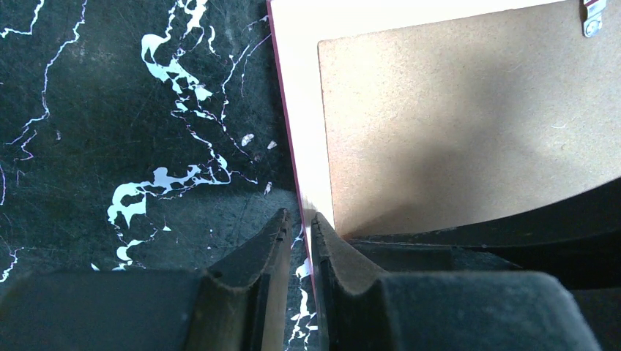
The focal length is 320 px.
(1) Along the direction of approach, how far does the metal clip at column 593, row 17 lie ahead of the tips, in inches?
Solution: 2.4
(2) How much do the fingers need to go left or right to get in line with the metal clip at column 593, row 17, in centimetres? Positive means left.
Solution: -12.9
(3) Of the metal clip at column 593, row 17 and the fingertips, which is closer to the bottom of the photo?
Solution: the fingertips
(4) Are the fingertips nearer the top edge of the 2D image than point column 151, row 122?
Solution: no
